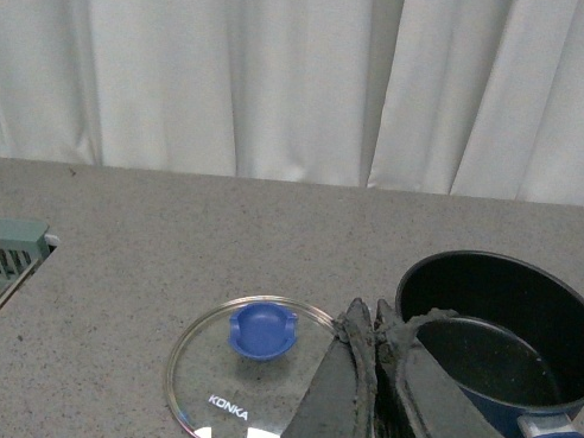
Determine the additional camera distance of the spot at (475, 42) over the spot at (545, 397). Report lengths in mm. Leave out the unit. 187
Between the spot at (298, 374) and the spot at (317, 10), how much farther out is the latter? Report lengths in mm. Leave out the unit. 158
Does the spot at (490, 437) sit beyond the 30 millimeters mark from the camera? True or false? True
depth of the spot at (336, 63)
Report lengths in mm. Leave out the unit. 605
